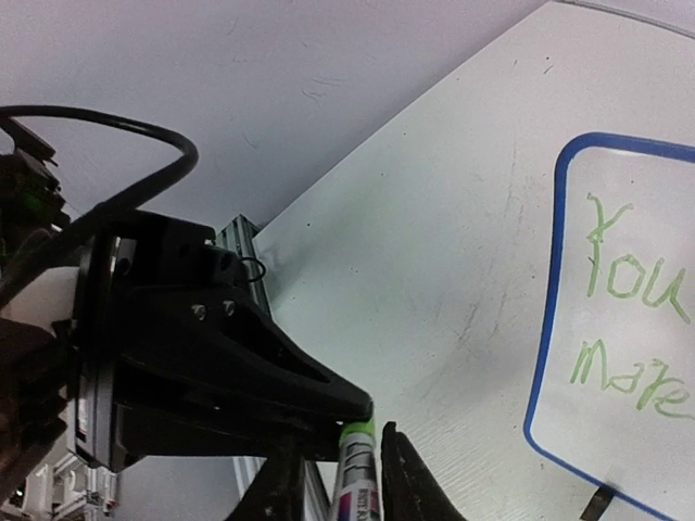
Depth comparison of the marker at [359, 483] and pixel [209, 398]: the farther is pixel [209, 398].
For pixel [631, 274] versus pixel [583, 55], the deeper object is pixel [583, 55].
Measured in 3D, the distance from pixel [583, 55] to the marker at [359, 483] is 571 millimetres.
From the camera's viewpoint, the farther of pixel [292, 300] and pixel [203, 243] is pixel [292, 300].
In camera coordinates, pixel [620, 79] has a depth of 338 millimetres.
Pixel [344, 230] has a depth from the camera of 493 millimetres.
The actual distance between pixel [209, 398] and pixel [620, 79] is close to 529 millimetres.
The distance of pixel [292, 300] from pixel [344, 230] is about 114 millimetres.
